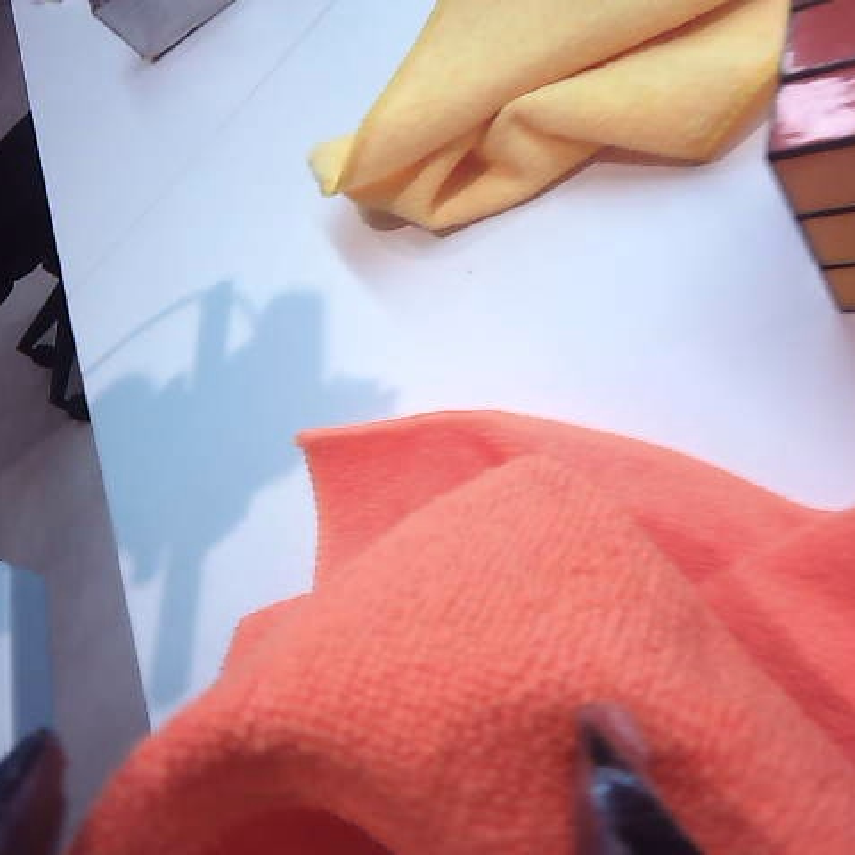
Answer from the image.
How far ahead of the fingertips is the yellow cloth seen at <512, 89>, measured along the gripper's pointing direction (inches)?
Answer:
About 8.5 inches
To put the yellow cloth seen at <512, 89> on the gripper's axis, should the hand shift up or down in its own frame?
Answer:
Up
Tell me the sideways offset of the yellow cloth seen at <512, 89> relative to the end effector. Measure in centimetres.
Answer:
4.1 centimetres right
